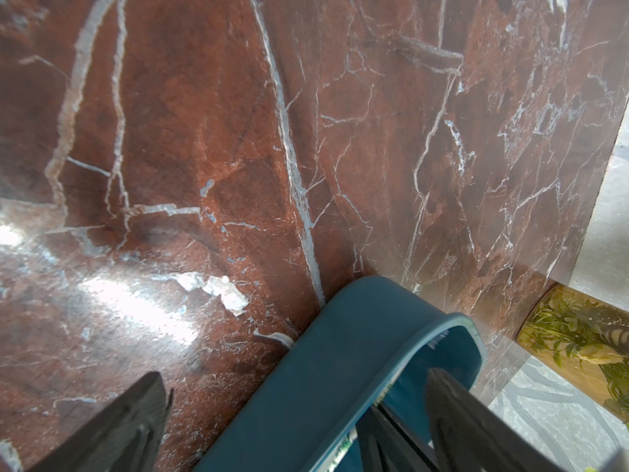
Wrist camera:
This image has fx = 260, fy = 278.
How far does pixel [55, 251] lie from the point of view of this shot? No need to be exact.
The depth is 9cm.
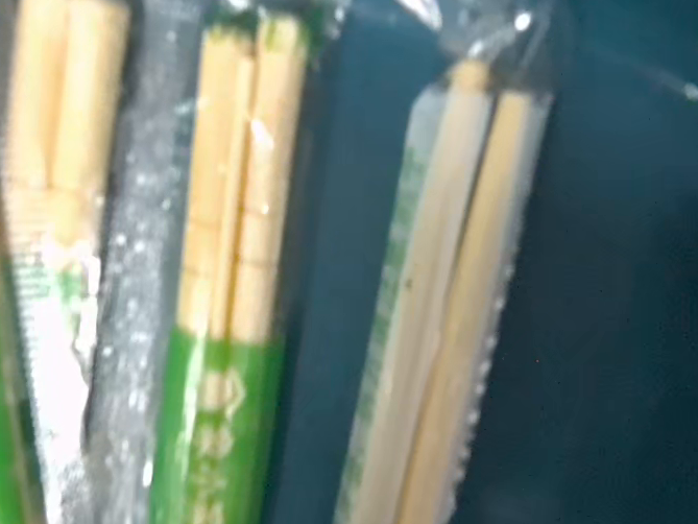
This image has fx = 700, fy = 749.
How far does pixel [89, 48] lie from the point of view of this shot? No need to be exact.
The depth is 7cm.
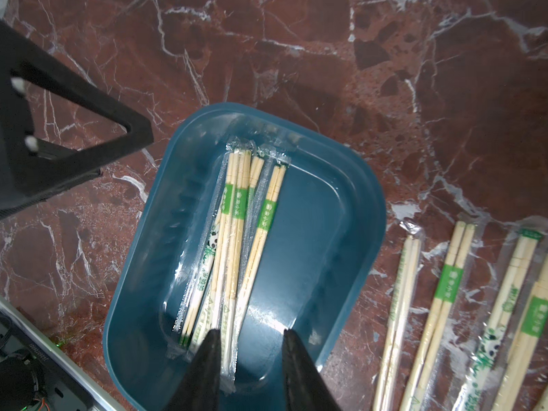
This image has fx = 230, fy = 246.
How far does pixel [420, 117] lie from the point of view of this shot? No need to be exact.
The depth is 21cm.
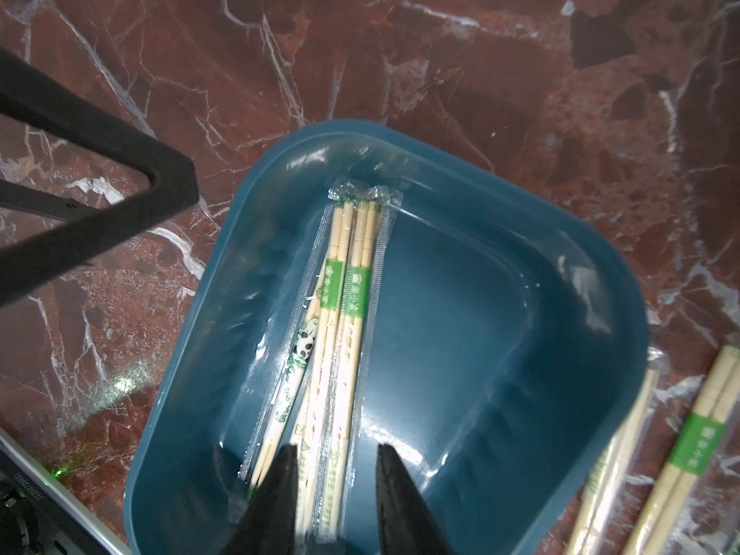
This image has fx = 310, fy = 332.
How far does pixel [84, 292] lie from the point of view of this shot? No need to be exact.
The depth is 22cm.
